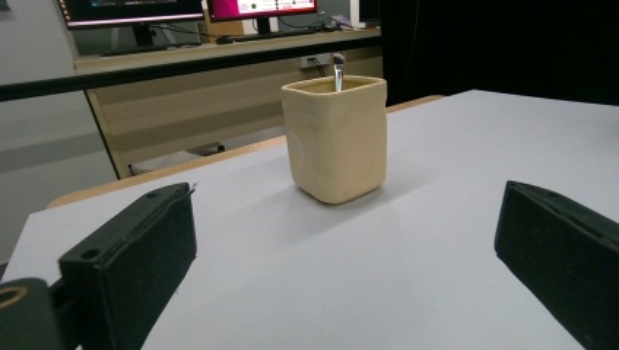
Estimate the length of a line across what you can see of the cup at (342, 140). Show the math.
True size ≈ 9.7 cm
Opposite edges: (286, 140), (386, 140)
Size in the image = 386 - 286 = 100 px
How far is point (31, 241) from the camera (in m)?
0.304
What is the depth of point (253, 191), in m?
0.357
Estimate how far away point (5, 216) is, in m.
1.156
